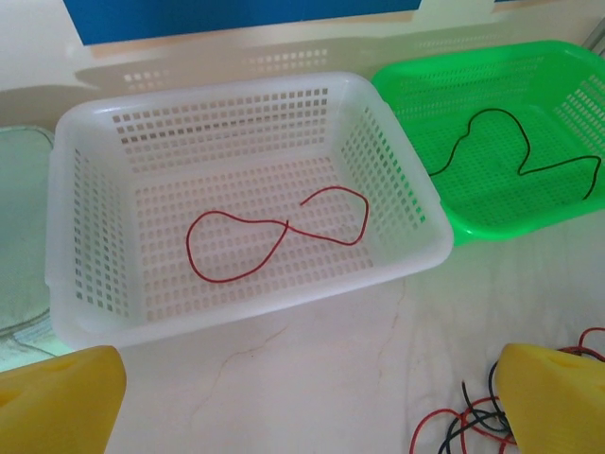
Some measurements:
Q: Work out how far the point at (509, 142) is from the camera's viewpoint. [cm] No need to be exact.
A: 56 centimeters
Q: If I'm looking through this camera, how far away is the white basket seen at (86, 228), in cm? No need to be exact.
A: 34 centimeters
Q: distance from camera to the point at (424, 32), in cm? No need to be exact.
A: 53 centimeters
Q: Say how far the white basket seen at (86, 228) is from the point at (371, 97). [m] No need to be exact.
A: 0.33 meters
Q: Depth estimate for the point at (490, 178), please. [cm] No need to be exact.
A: 52 centimeters
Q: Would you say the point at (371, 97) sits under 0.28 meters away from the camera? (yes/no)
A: no
